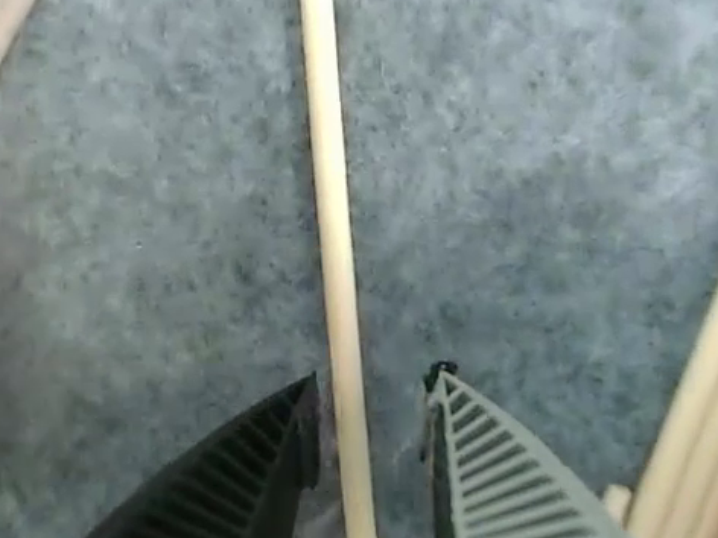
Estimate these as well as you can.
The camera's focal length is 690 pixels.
* **the surface at <61, 169> z distance from camera:** 133 mm
* **range to the surface at <304, 116>:** 129 mm
* **d(the surface at <178, 484>, the surface at <397, 392>):** 48 mm
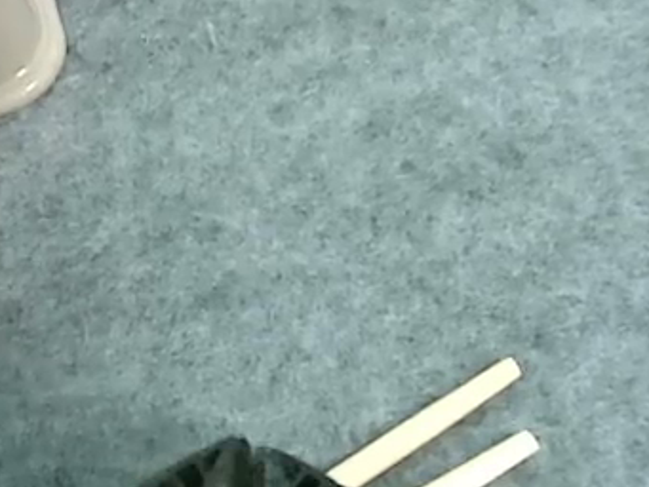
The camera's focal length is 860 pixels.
* **the surface at <375, 311> z distance from camera:** 181 mm
* **range to the surface at <566, 23>:** 212 mm
* **d(the surface at <90, 16>, the surface at <337, 303>):** 109 mm
